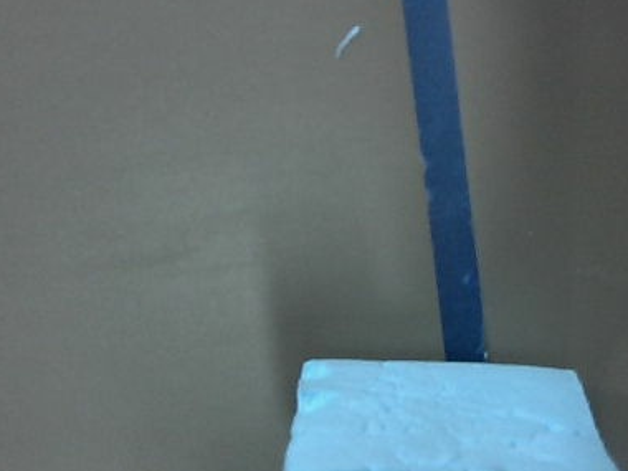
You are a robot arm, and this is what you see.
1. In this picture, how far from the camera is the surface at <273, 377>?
20.0 cm
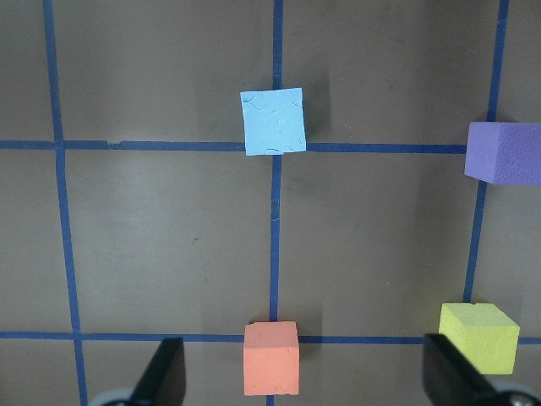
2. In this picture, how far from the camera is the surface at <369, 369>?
49.8 cm
